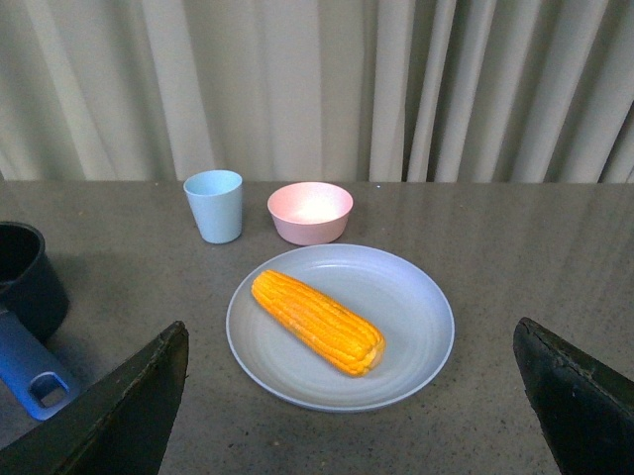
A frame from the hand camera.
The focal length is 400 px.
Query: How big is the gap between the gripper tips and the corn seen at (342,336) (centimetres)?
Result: 26.0 centimetres.
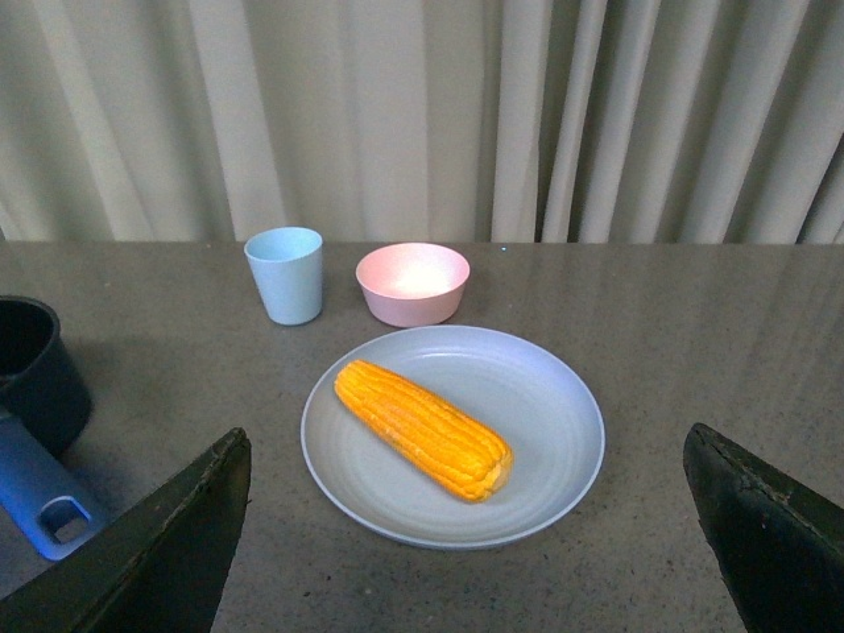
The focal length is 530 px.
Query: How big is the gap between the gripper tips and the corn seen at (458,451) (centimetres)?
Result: 25.8 centimetres.
